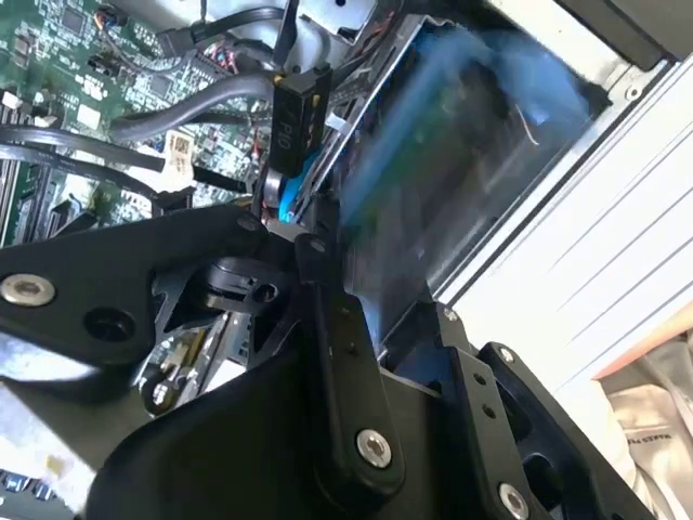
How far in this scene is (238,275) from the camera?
0.320ft

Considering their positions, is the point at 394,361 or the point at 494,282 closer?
the point at 394,361

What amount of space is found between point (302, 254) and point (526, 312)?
13.61 inches

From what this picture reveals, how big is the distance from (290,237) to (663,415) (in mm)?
648

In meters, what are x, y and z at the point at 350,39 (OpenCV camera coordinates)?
(0.002, -0.101, 0.197)

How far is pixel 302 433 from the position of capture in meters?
0.069

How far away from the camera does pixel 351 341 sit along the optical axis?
83mm

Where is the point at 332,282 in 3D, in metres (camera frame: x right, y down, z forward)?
(-0.003, 0.005, 0.100)

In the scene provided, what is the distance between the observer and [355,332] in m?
0.087

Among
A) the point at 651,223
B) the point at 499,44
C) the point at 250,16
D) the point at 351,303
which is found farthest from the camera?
the point at 651,223

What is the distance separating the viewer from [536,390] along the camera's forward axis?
0.103 metres

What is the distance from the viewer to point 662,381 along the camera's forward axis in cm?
58.6

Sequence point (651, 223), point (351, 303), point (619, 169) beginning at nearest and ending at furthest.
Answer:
point (351, 303) → point (619, 169) → point (651, 223)

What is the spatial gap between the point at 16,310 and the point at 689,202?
0.427 m

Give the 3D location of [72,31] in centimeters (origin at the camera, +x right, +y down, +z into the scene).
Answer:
(-17.0, -14.2, 26.4)

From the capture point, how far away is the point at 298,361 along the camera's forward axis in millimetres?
82

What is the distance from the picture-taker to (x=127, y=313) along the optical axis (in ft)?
0.220

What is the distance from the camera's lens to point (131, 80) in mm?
278

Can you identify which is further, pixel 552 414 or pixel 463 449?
pixel 552 414

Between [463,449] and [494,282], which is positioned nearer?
[463,449]

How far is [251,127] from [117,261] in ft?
0.761

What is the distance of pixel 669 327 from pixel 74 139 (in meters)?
0.611

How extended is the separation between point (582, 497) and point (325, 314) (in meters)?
0.061
